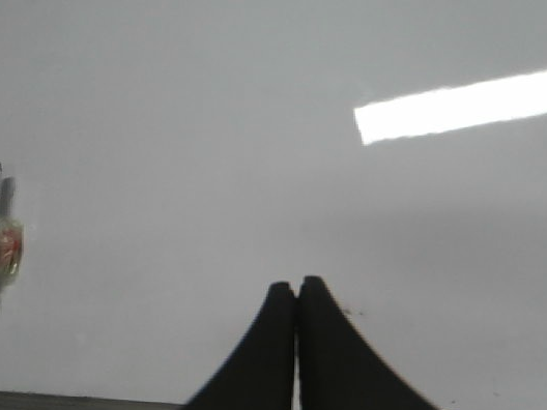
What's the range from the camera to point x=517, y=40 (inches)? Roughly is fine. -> 12
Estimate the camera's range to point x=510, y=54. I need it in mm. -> 295
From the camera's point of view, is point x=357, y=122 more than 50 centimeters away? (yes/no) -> no
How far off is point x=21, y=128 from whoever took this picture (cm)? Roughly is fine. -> 44
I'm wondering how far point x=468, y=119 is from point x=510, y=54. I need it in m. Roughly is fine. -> 0.05
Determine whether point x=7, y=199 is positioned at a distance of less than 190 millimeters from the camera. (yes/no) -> no
